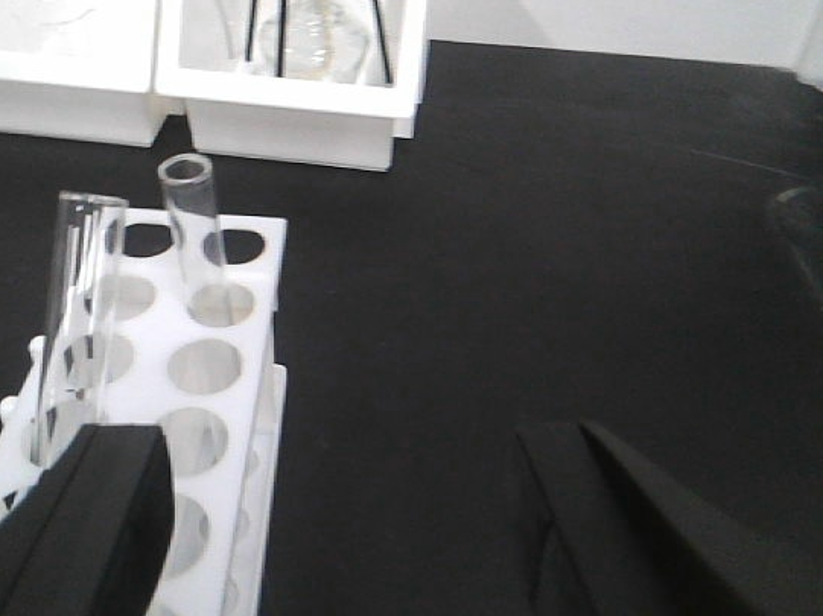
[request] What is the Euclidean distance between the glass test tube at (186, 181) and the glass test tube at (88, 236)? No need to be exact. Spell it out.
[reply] Thirty-three millimetres.
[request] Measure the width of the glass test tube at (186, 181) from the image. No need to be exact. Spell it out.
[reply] Fourteen millimetres.
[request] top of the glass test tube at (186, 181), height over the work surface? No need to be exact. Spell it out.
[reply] One hundred fifty-six millimetres.
